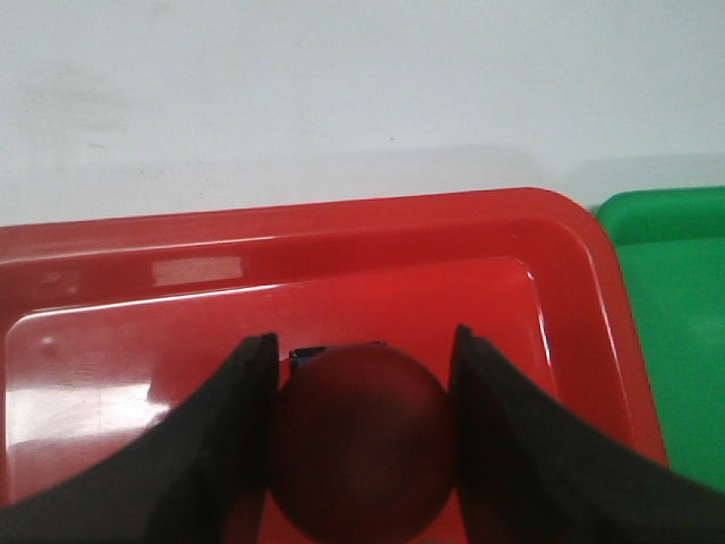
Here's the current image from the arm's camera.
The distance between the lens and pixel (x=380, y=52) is 277 mm.
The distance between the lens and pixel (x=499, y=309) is 263 mm.
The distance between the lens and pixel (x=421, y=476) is 100 mm.
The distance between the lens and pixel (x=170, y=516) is 64 mm.
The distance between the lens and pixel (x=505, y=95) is 288 mm.
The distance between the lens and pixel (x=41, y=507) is 63 mm.
